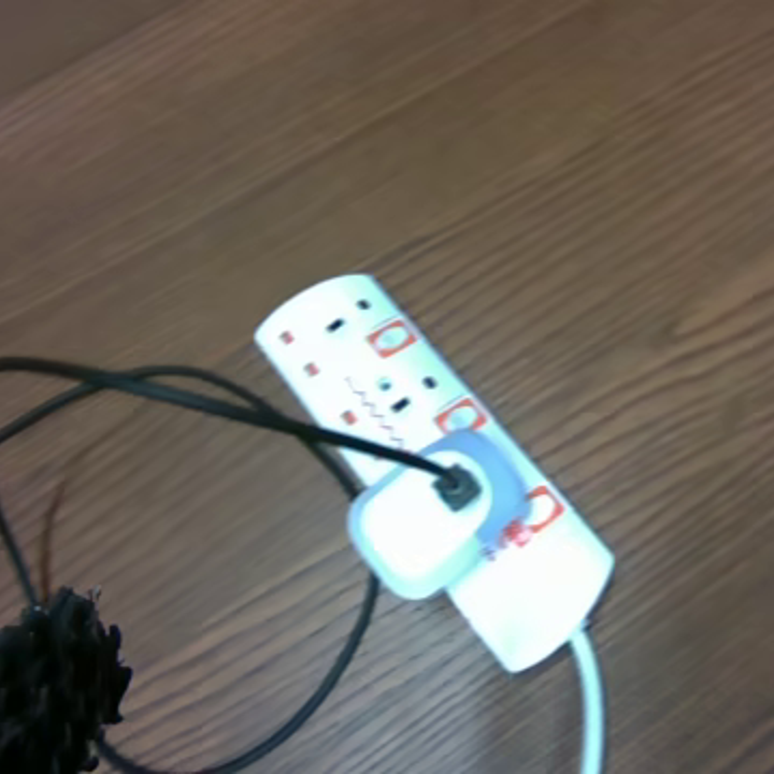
Does the TCP fall short of the white plug block at (370, 377) after 10 cm along its heading? Write 1 for yes and 0 for no.
=> 1
Sideways, where's the white plug block at (370, 377) compared to the fingertips? No need to be exact.
=> My estimate is 5 cm left.
